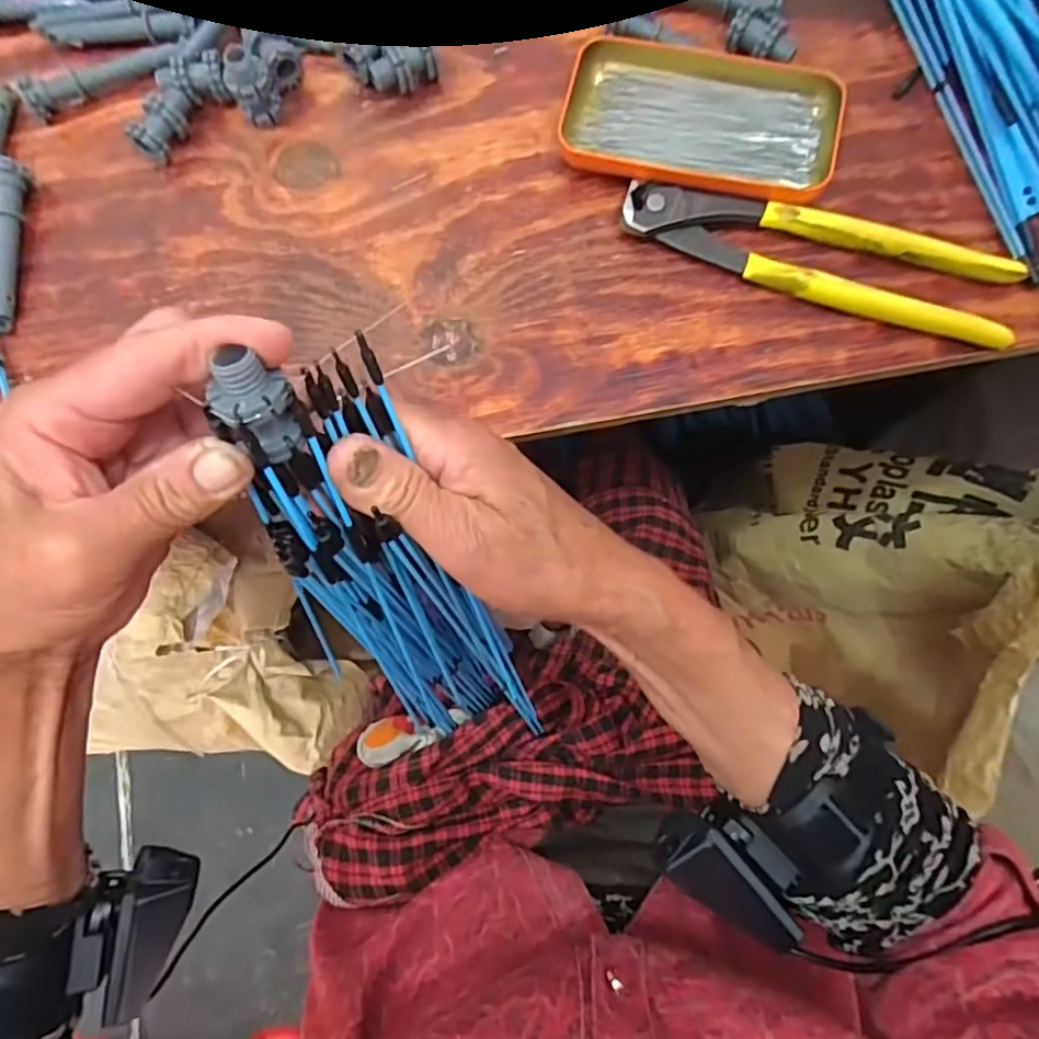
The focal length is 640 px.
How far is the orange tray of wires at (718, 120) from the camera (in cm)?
33.9
